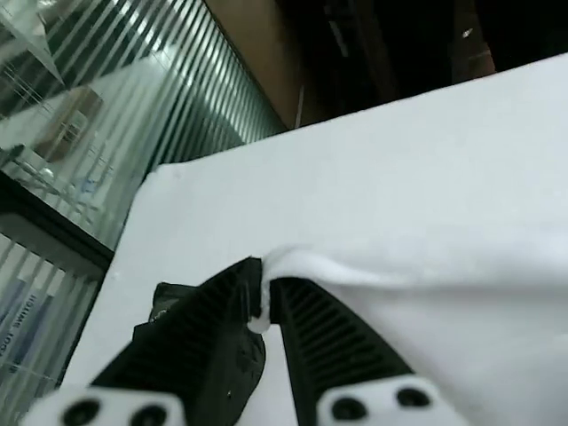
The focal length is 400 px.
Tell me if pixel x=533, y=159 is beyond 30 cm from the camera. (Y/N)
Y.
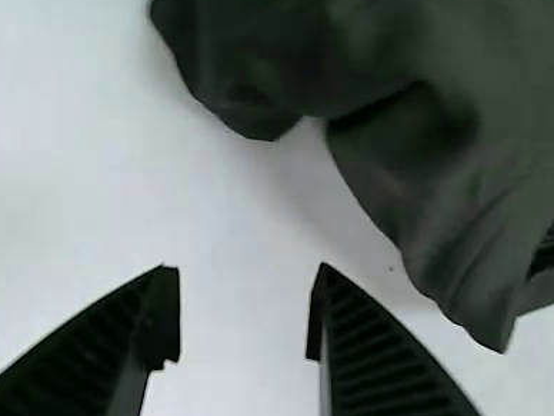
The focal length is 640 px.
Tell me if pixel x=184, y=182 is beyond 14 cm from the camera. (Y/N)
Y.
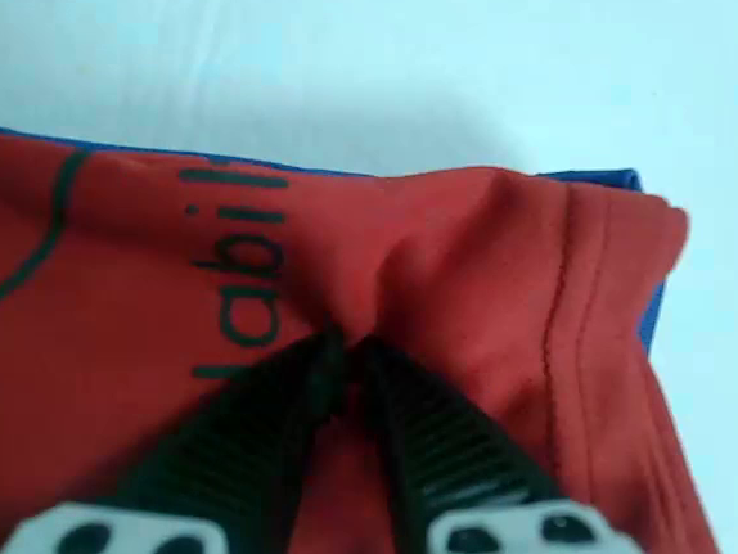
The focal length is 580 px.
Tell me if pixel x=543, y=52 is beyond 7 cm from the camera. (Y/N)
Y.
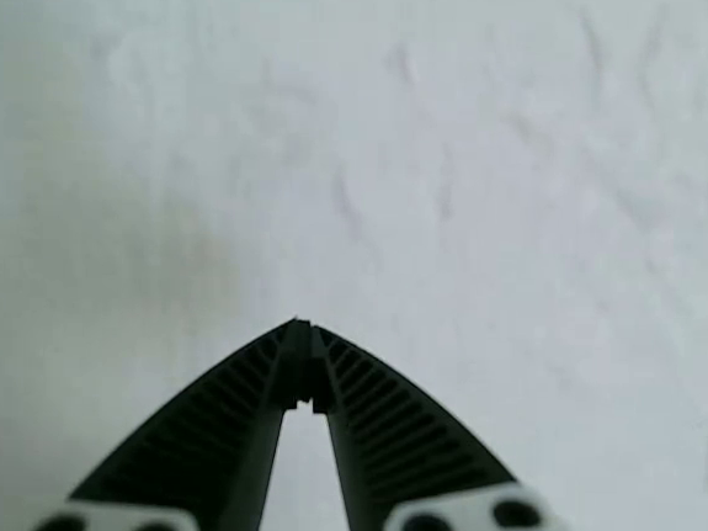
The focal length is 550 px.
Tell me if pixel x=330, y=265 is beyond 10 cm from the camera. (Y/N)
Y.
